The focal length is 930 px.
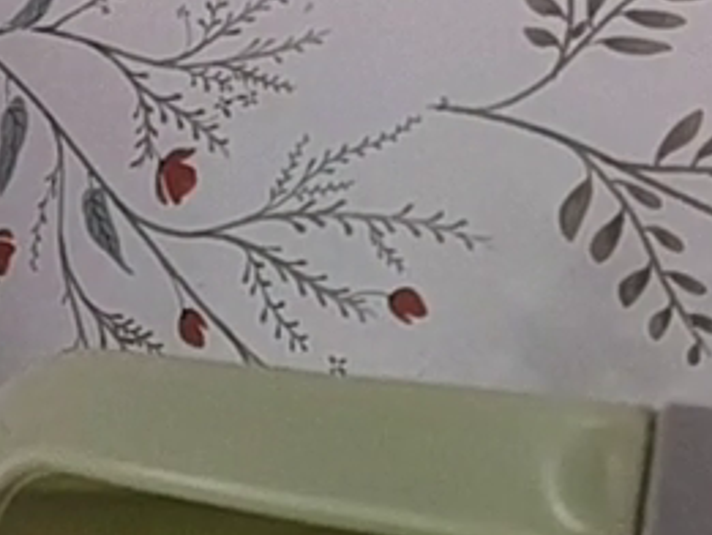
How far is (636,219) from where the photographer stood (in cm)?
14.0

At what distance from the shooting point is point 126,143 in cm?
19.2

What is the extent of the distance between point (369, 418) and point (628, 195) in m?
0.09

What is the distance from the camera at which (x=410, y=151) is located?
161 mm

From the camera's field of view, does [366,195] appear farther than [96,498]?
Yes

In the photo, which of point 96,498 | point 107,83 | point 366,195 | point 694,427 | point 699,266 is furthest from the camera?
point 107,83

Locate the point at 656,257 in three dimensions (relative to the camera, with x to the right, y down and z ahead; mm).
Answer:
(46, -2, 138)

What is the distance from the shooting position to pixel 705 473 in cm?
5.3

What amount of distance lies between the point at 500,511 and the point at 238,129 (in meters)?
0.13

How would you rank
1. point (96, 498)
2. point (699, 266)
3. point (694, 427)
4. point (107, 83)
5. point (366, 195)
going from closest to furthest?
point (694, 427), point (96, 498), point (699, 266), point (366, 195), point (107, 83)

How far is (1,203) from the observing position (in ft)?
0.68

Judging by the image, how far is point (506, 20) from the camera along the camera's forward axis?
15.8 cm

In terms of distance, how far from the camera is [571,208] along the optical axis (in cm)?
14.6

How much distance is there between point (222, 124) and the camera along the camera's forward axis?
18.1 cm

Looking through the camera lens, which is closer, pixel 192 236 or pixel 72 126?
pixel 192 236

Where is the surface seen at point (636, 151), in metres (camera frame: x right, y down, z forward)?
(0.044, -0.019, 0.143)

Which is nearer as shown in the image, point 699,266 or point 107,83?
point 699,266

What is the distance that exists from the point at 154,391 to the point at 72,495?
2.3 cm

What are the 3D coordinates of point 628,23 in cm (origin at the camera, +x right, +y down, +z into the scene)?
(4.4, -4.2, 14.7)

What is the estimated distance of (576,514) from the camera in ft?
0.18

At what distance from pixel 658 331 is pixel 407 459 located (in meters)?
0.09

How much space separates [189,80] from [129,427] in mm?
126

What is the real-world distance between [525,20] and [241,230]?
64 millimetres
